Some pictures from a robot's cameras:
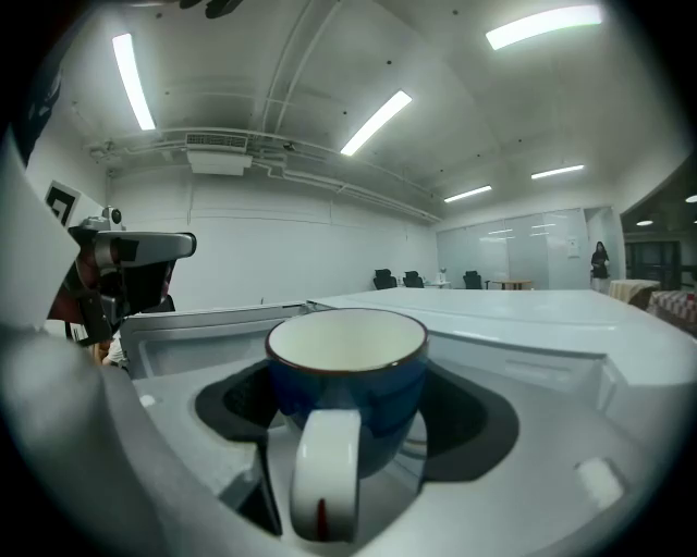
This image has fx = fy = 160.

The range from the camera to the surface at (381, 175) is 4.01m.
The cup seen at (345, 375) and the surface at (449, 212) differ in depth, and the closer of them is the cup seen at (345, 375).
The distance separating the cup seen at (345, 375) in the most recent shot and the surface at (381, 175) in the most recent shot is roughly 4.91m.
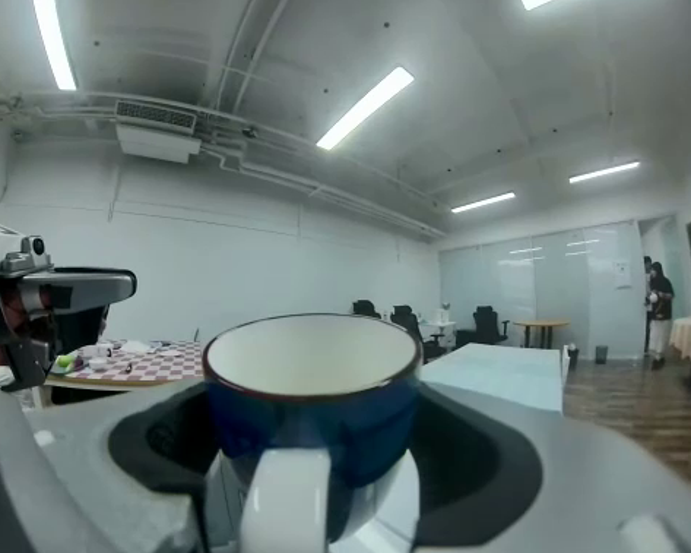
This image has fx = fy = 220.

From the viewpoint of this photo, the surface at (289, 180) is 2.95m away.
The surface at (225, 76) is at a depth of 1.59m.
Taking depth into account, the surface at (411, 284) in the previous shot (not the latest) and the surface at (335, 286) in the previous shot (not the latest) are 1.67m apart.
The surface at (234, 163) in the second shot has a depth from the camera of 2.58m.
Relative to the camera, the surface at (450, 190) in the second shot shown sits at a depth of 5.11m.
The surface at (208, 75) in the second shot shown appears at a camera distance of 1.58m.
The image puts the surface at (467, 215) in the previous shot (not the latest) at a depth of 4.40m.
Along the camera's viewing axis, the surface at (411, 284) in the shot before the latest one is 3.56m out.
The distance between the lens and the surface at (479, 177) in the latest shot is 4.46m.
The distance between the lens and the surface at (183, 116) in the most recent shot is 1.67m.
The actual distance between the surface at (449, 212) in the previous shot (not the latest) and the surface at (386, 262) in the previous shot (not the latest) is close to 3.11m.
